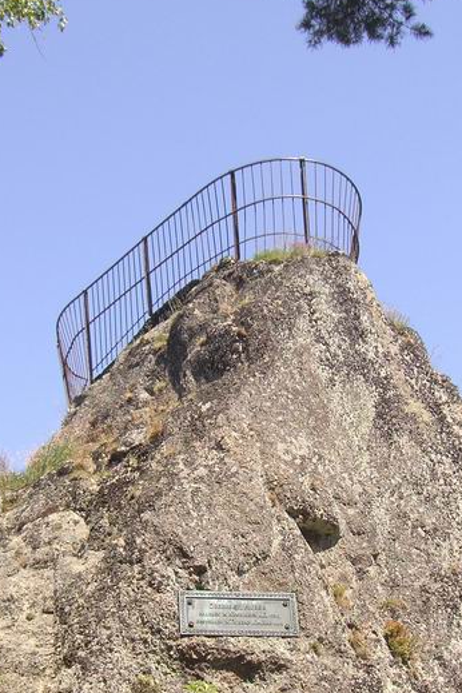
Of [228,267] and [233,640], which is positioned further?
[228,267]

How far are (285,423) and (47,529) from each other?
99.7 inches

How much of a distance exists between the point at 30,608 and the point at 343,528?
3011mm

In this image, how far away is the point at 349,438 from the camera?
37.1 feet

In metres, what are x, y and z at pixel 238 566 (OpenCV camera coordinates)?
(0.06, 1.90, 9.51)

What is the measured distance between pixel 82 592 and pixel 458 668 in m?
3.52

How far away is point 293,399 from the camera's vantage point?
11205 mm

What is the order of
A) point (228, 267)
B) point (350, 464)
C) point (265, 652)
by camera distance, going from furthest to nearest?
point (228, 267) > point (350, 464) > point (265, 652)

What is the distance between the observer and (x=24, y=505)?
37.6 ft

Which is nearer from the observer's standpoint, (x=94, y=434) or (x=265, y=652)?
(x=265, y=652)

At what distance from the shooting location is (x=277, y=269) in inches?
503

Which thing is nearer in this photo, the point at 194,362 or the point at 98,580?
the point at 98,580

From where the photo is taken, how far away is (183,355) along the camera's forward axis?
41.5 ft

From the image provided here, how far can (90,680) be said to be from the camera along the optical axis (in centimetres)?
875

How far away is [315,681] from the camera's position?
348 inches

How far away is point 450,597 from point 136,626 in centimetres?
336

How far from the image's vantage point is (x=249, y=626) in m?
9.10

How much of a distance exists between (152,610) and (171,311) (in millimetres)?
5611

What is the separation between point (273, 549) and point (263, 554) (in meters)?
0.12

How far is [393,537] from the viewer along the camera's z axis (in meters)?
11.0

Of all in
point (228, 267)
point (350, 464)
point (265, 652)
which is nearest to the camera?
point (265, 652)

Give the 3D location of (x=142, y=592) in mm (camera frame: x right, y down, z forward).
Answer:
(-745, 2061, 9221)

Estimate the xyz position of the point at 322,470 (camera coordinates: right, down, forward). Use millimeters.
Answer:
(885, 1203, 10731)
